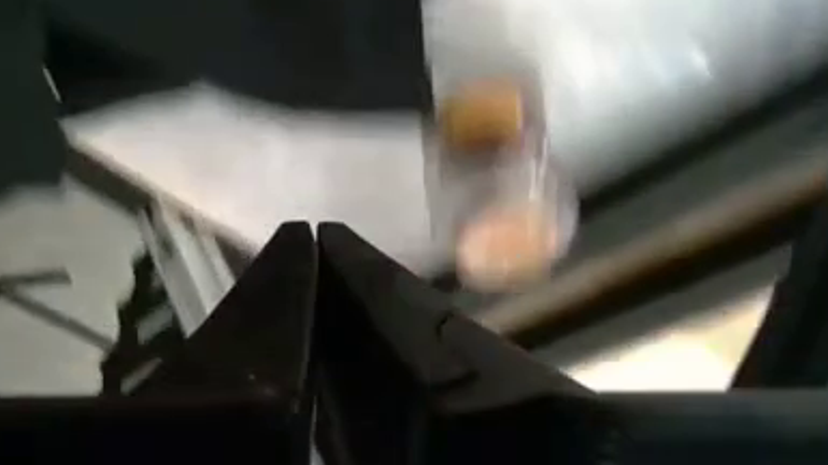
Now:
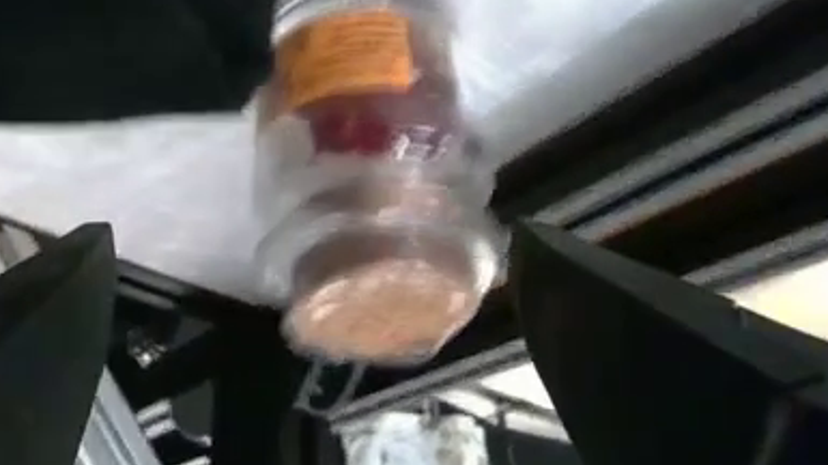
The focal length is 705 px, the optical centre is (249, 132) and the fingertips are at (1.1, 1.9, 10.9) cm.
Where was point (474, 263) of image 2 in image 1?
[561, 219]
